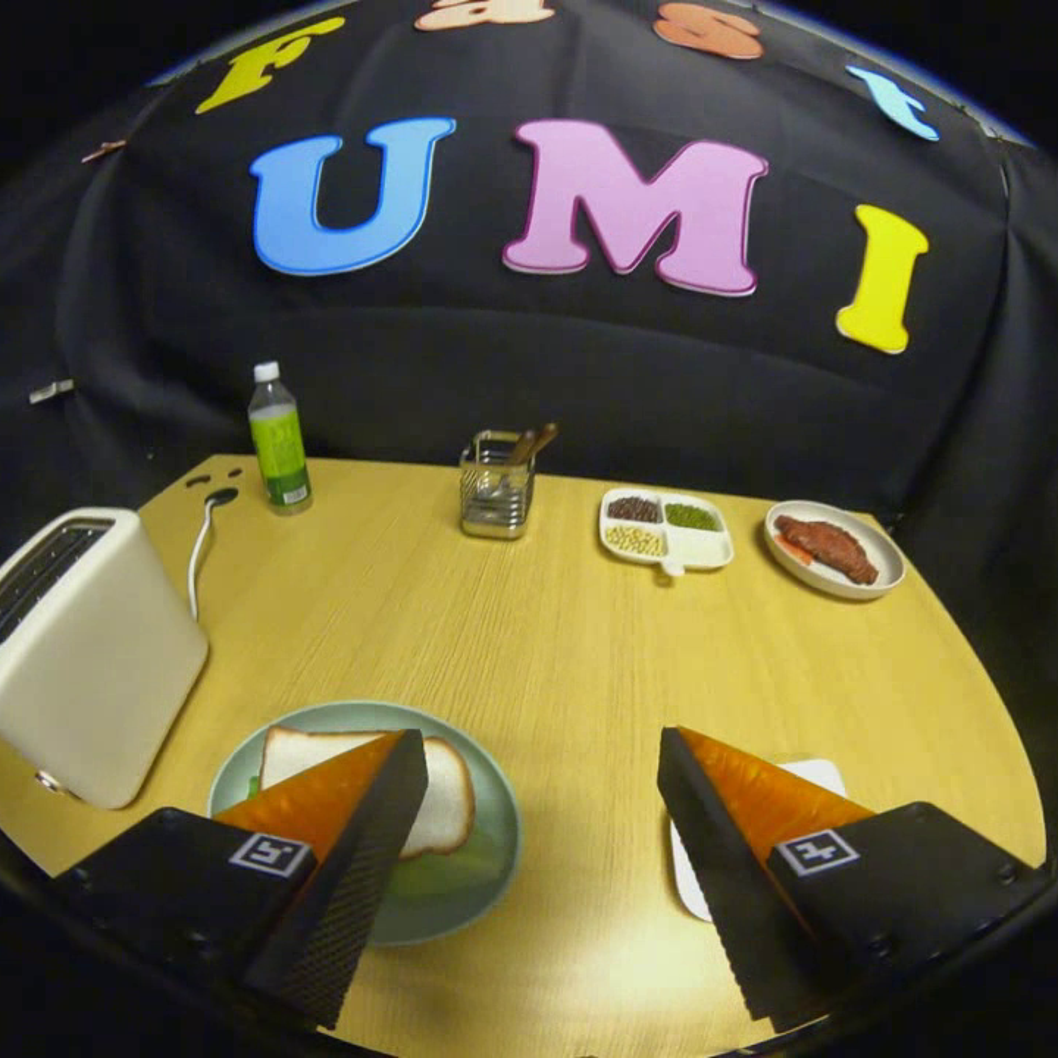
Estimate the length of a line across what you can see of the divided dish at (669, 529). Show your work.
True span ≈ 16.4 cm
Edge pixels: (598, 524), (732, 543)
Span in pixels = √((732 - 598)² + (543 - 524)²) = 135 px
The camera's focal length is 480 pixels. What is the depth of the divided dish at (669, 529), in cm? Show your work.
Depth = focal length × true span / span in pixels = 480 × 16.4 / 135 = 58.3 cm
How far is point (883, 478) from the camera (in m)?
0.734
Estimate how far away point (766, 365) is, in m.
0.623
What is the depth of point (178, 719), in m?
0.289
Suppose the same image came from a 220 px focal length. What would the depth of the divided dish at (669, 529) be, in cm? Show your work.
Depth = focal length × true span / span in pixels = 220 × 16.4 / 135 = 26.7 cm
